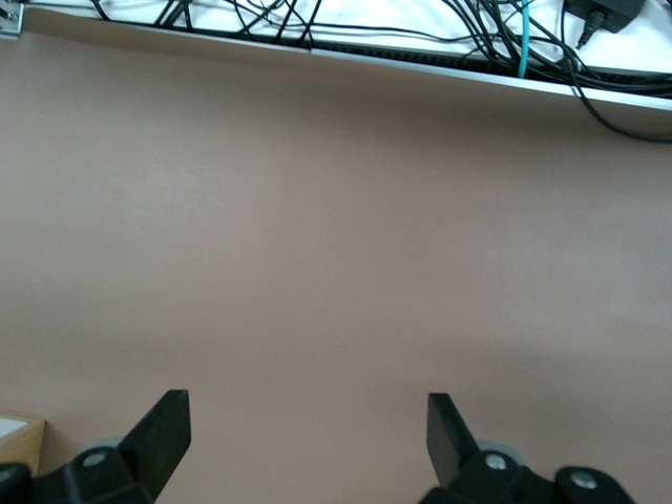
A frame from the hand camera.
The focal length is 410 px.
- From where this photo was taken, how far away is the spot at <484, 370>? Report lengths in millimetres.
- ~543 millimeters
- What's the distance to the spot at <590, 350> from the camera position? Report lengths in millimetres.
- ~540 millimeters
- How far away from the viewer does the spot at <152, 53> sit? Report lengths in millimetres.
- ~558 millimeters
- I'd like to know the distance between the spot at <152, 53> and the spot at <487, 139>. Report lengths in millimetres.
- ~476 millimeters
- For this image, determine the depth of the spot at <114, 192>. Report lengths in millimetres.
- ~557 millimeters
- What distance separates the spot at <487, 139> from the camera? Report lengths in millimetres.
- ~547 millimeters
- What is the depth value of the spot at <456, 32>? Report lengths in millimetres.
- ~549 millimeters
